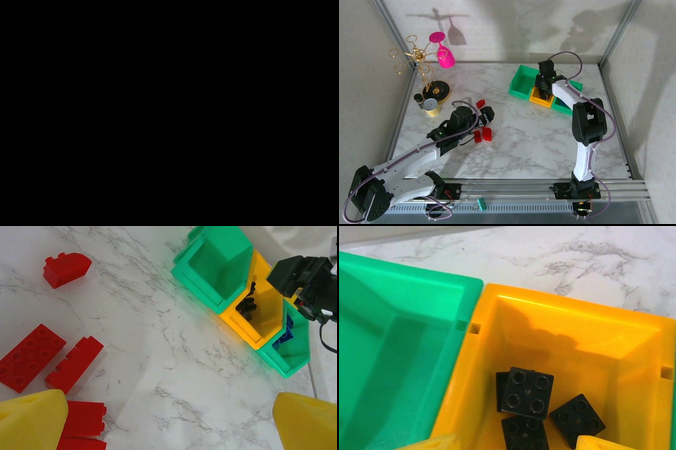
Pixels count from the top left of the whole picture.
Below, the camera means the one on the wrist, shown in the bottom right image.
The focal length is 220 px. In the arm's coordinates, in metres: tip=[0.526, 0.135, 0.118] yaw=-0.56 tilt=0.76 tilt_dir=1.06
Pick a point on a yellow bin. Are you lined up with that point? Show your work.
Yellow bin: at (562, 327)
Where the gripper would land if it went straight down: (524, 441)
Gap right in the picture ≈ 0.028 m
Gap up in the picture ≈ 0.076 m
Picture right, in the arm's axes = (cos(yaw), sin(yaw)) = (cos(-0.56), sin(-0.56)) = (0.847, -0.531)
Picture up, in the arm's axes = (-sin(yaw), cos(yaw)) = (0.531, 0.847)
Move = gap right · picture right + gap up · picture up = 0.028 · (0.847, -0.531) + 0.076 · (0.531, 0.847) = (0.064, 0.050) m
Target = tip + move = (0.526, 0.135) + (0.064, 0.050) = (0.590, 0.185) m
Distance to move = √(0.064² + 0.050²) = 0.081 m
Lined up (within 0.02 m)? 0.081 ≥ 0.02, so no
